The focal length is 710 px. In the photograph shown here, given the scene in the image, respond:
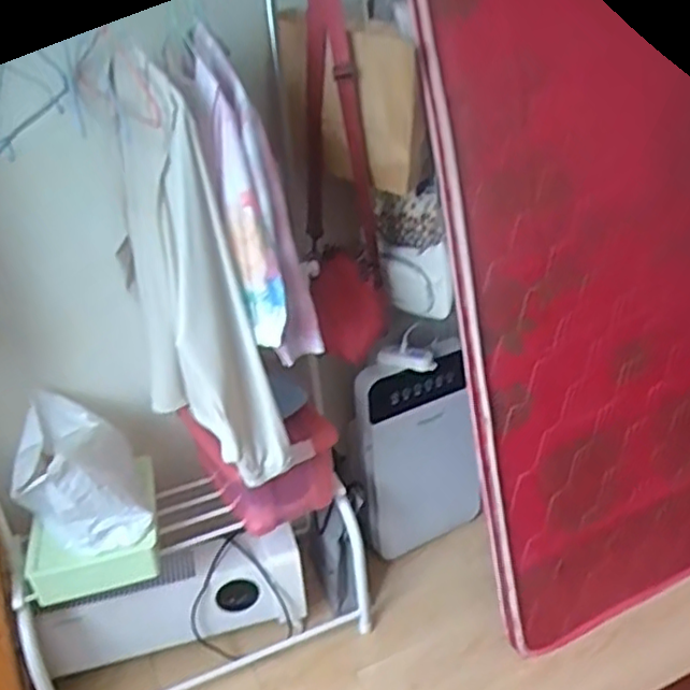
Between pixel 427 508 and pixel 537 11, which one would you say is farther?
pixel 427 508

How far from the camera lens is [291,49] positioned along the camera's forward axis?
130.3cm

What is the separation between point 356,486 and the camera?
1671mm

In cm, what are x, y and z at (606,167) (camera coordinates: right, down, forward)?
(52.4, -35.6, 141.5)

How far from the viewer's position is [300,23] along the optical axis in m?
1.313

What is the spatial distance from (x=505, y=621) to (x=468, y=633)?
95 mm

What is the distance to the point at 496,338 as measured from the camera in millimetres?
1394

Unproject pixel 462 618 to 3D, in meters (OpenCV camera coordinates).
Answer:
(0.272, 0.633, 1.635)

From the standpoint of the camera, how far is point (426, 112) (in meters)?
1.277

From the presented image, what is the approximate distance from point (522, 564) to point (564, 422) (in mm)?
316

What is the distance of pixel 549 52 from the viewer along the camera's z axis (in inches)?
50.32

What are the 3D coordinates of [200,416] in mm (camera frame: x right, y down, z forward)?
(-281, 139, 1377)

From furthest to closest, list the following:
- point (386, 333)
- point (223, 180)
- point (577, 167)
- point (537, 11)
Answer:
point (386, 333) > point (577, 167) > point (537, 11) > point (223, 180)

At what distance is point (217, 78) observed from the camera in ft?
3.570

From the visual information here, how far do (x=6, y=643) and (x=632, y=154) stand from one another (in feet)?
5.070

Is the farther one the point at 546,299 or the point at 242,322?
the point at 546,299

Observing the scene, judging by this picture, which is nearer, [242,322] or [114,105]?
[242,322]

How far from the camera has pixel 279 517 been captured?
1.424m

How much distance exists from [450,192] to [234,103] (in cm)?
45.0

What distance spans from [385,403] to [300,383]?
303 mm

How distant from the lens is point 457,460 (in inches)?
70.42

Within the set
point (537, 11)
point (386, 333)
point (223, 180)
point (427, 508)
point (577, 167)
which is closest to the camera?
point (223, 180)

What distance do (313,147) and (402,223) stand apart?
9.87 inches
